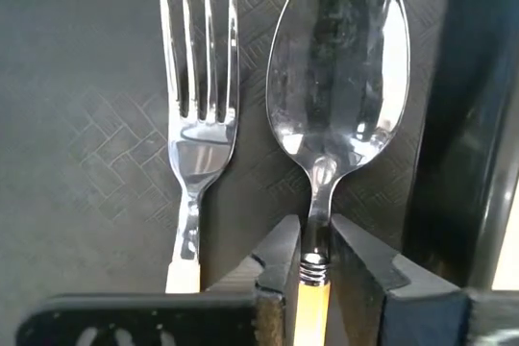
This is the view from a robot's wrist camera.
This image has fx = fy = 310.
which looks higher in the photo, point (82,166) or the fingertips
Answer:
In the photo, point (82,166) appears higher than the fingertips.
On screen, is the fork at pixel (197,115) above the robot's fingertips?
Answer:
Yes.
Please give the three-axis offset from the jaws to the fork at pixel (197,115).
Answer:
The fingertips need to go 0.04 metres left, 0.04 metres up and 0.01 metres forward.
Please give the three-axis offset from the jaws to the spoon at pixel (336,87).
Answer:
The fingertips need to go 0.00 metres right, 0.05 metres up and 0.00 metres back.
